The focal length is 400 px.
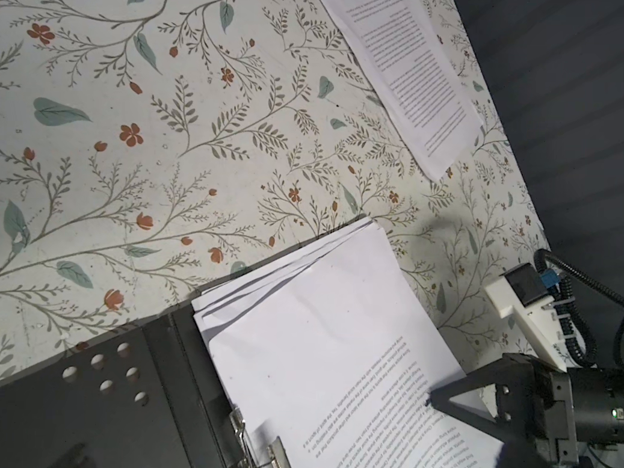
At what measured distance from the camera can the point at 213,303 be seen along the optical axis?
28.3 centimetres

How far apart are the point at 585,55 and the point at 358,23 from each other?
0.389 metres

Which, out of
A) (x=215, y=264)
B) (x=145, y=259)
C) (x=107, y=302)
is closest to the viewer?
(x=107, y=302)

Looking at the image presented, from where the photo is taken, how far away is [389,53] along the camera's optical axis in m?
0.521

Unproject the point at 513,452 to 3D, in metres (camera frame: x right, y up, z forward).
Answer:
(0.044, -0.045, 0.091)

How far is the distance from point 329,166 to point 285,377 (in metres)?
0.193

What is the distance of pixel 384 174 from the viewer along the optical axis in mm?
453

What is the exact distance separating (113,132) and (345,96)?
253mm

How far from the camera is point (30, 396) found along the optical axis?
0.210 metres

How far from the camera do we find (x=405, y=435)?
367 mm

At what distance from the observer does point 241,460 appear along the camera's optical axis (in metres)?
0.270

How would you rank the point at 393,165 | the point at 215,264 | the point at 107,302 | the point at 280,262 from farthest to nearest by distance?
the point at 393,165 > the point at 280,262 > the point at 215,264 > the point at 107,302

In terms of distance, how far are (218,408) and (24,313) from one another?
12.9 centimetres

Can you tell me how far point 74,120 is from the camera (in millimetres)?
262

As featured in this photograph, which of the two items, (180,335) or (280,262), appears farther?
(280,262)

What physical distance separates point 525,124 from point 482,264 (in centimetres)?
32.3

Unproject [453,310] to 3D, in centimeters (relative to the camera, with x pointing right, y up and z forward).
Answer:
(16.0, -8.1, 46.7)

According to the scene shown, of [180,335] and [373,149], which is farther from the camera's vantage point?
[373,149]

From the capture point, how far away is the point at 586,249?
2.273ft

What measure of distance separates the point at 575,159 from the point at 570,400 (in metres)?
0.483

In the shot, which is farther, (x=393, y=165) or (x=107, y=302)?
(x=393, y=165)

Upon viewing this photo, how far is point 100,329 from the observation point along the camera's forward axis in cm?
24.2

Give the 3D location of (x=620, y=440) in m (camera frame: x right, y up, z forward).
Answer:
(0.248, -0.156, 0.338)
